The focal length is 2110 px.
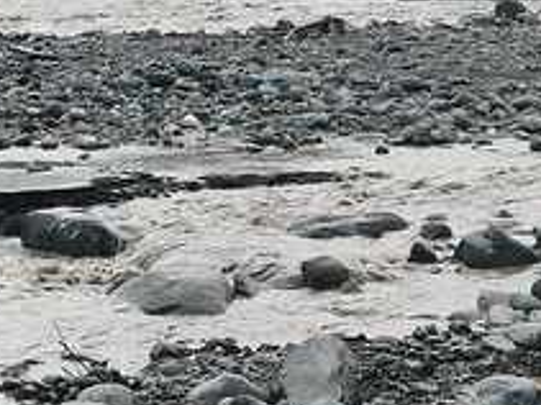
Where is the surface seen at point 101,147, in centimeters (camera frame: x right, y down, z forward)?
(-100, -33, 1283)

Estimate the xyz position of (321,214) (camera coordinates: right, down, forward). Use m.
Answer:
(0.25, 0.06, 10.20)

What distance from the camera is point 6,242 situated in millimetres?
9896

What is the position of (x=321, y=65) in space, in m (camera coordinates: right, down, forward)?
(0.43, -1.15, 17.80)

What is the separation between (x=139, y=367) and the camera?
291 inches

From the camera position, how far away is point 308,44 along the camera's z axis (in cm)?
2020

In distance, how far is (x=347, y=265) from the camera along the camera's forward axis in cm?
899

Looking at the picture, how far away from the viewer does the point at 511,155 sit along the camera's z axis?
1206 centimetres

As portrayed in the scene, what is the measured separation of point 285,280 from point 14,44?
1241 centimetres

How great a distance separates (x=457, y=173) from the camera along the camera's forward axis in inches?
452

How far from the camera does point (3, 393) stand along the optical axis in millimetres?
7117

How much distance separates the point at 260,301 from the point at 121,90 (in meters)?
7.34

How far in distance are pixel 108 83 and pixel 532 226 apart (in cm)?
690

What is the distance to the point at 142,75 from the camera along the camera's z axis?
53.9ft

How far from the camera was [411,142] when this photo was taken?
1266cm

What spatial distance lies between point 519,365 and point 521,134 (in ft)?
19.4
